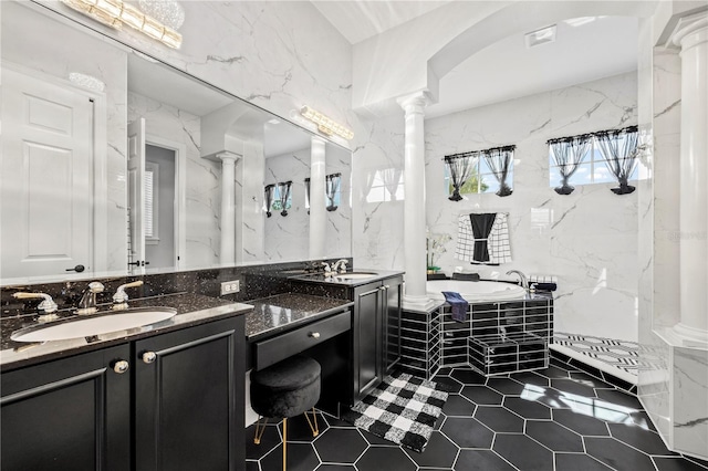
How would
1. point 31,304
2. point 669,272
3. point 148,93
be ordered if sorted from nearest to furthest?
point 31,304 → point 148,93 → point 669,272

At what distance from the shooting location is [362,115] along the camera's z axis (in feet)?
10.3

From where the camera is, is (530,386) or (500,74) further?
(500,74)

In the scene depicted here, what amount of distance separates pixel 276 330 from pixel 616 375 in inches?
108

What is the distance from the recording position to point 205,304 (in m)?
1.33

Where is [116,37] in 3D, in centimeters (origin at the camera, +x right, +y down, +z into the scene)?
(-108, -91, 136)

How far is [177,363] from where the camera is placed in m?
1.04

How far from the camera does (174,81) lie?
5.18 feet

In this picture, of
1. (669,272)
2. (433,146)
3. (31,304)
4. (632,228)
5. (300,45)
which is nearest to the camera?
(31,304)

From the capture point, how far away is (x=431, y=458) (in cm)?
162

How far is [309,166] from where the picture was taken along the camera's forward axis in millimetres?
2572

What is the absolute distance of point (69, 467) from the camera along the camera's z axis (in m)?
0.81

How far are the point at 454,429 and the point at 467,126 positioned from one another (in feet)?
13.2

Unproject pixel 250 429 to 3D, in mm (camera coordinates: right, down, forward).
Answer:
(-655, 1230, 1889)

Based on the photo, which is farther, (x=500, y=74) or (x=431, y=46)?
(x=500, y=74)

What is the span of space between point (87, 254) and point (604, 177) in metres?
4.88

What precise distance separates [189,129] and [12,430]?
1.41 metres

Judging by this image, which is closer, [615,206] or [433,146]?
[615,206]

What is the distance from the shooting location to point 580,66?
3385mm

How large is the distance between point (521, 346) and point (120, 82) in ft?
11.0

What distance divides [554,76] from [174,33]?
4.03 meters

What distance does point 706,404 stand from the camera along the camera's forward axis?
1650 millimetres

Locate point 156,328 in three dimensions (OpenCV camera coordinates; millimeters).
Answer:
(-650, 308, 981)
